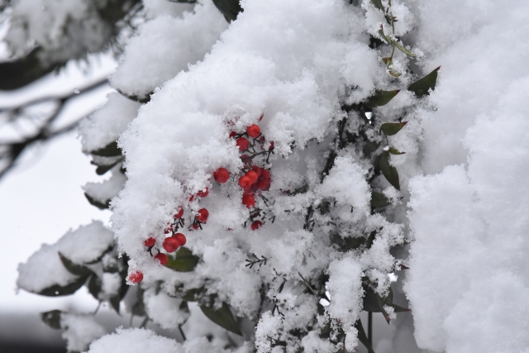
**Is the cluster of red berries near (220,175) less than 15 centimetres from the camera?**
no

**From where this photo was taken, how far away is the spot at pixel (307,24)? Measure in centimetres. Just the number.**
29.7

**I'm checking: the spot at pixel (332,174) further than 10 centimetres from the camera?**
yes

**How far off is the cluster of red berries near (220,175) from the spot at pixel (307,24)? Measure in centimetres. Just the number.**
8.7

